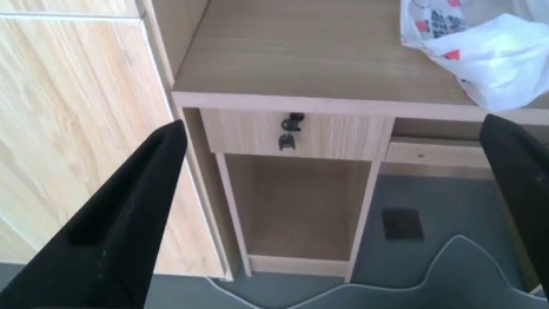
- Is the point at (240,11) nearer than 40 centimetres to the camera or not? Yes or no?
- no
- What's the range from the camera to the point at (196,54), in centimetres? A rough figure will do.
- 56 centimetres
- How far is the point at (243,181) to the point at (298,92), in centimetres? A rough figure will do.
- 33 centimetres
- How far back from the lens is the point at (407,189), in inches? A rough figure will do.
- 44 inches
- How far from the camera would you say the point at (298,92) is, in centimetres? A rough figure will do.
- 51 centimetres
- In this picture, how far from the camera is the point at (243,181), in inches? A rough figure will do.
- 31 inches
